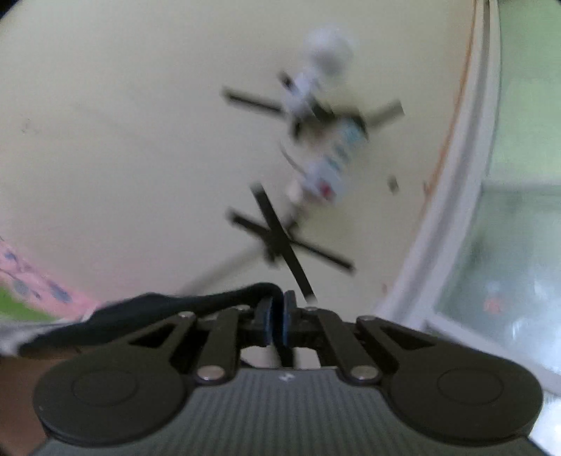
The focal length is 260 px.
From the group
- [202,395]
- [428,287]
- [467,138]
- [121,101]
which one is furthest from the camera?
[467,138]

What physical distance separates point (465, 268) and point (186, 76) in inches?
22.70

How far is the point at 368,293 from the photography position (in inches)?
19.75

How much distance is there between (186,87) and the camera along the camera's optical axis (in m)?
0.344

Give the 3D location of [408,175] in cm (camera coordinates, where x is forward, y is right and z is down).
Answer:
(50.5, 25.5, -12.3)

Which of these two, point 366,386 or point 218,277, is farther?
point 218,277

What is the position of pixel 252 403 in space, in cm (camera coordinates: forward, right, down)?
(4.5, -0.7, 3.5)

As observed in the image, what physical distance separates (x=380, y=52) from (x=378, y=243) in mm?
419

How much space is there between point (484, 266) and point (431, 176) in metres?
0.256

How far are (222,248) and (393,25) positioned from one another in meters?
0.633

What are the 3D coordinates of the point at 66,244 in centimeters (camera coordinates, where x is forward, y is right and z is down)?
(31.1, -36.4, 1.9)

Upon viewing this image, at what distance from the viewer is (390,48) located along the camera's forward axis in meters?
0.448

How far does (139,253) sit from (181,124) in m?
0.209

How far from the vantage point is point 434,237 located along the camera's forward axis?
47.2 centimetres

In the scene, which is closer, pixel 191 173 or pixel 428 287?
pixel 191 173

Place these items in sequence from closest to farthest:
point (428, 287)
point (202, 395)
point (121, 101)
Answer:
point (202, 395) < point (121, 101) < point (428, 287)

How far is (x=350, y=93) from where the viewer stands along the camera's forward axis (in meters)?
0.432

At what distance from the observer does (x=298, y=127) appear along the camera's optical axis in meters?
0.408

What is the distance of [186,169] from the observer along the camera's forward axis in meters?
0.366

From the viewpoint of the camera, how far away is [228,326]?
81 millimetres

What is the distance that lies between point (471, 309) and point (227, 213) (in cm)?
42.5

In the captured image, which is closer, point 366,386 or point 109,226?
point 366,386

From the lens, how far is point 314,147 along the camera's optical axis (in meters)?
0.411
